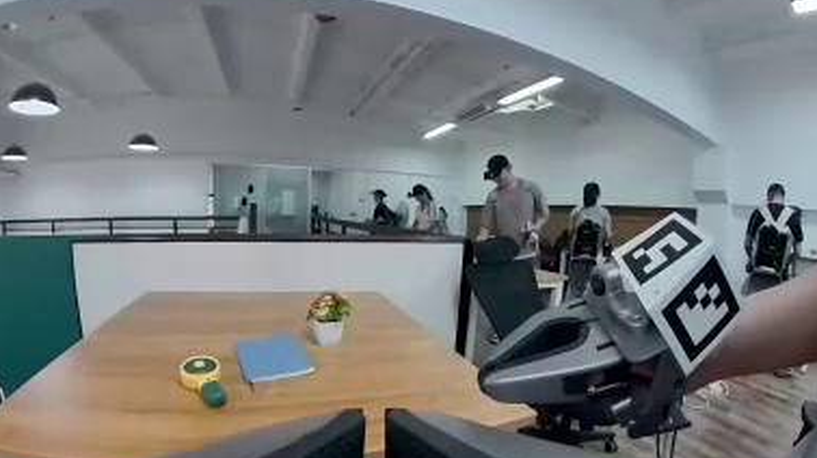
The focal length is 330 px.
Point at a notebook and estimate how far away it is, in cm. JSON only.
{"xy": [273, 357], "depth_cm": 73.5}
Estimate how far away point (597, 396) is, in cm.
18.8
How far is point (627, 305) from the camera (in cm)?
19.9
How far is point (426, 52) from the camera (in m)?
4.183
